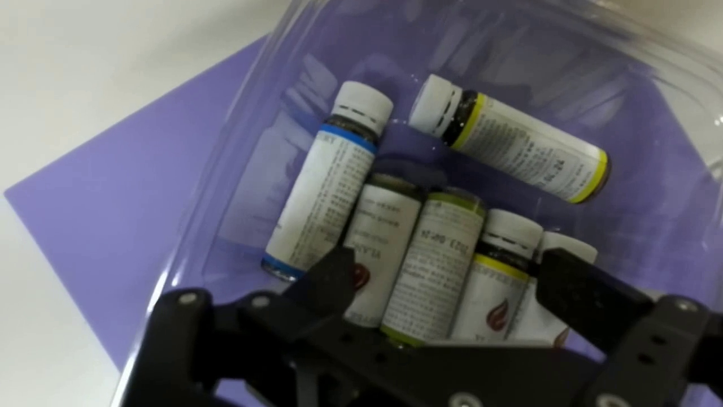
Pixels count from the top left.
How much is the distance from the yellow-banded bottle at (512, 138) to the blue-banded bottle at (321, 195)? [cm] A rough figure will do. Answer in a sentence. Between the yellow-banded bottle at (512, 138) and the blue-banded bottle at (321, 195), the distance is 8cm.
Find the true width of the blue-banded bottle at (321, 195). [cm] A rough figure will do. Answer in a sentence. The width across the blue-banded bottle at (321, 195) works out to 2cm.
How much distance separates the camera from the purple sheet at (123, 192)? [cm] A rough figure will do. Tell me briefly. The purple sheet sits 17cm from the camera.
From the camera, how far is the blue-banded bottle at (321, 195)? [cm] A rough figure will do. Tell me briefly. The blue-banded bottle at (321, 195) is at a depth of 15cm.
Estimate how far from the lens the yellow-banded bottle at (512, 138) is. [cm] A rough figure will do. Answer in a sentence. In this image, the depth of the yellow-banded bottle at (512, 138) is roughly 16cm.
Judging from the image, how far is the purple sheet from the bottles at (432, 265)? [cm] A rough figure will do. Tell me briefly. Straight-line distance, the purple sheet to the bottles: 13cm.
